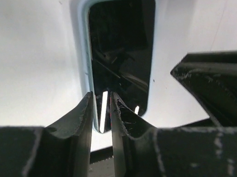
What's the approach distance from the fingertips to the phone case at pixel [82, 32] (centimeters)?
5.1 cm
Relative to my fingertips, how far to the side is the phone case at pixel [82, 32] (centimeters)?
left 1.7 cm
